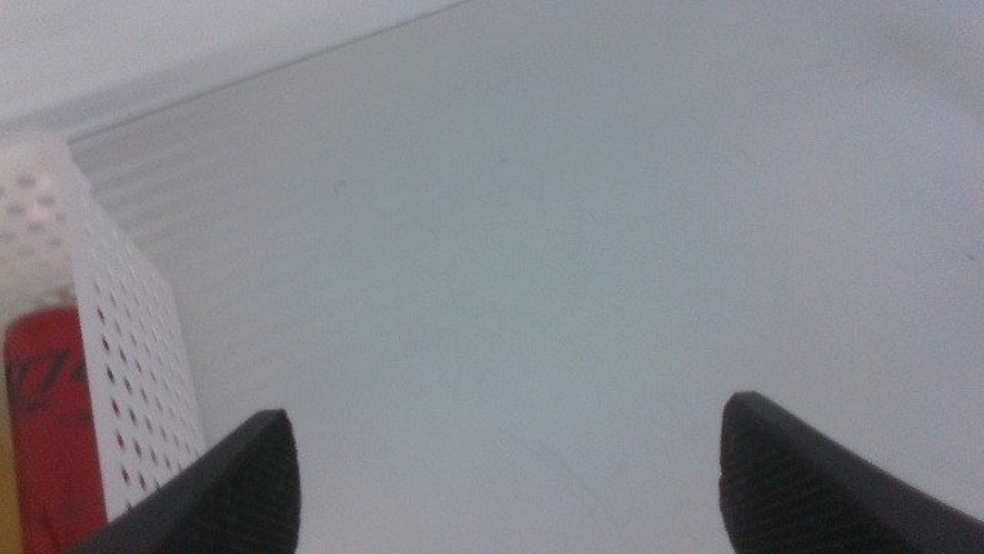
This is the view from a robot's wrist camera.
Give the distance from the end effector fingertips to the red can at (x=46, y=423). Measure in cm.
~33.1 cm

